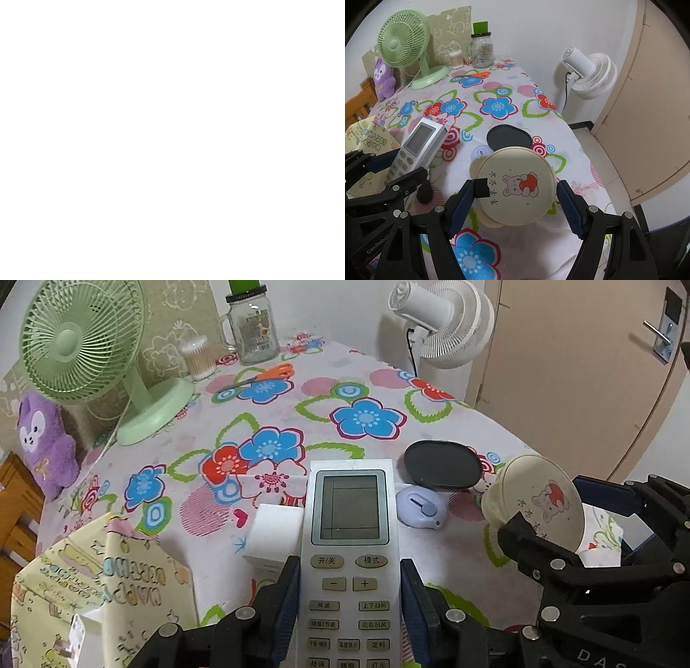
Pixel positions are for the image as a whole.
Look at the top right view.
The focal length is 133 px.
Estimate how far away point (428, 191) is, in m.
0.16
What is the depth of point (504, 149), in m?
0.13
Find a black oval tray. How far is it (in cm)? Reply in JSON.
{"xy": [509, 138], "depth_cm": 20.8}
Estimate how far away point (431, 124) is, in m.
0.14
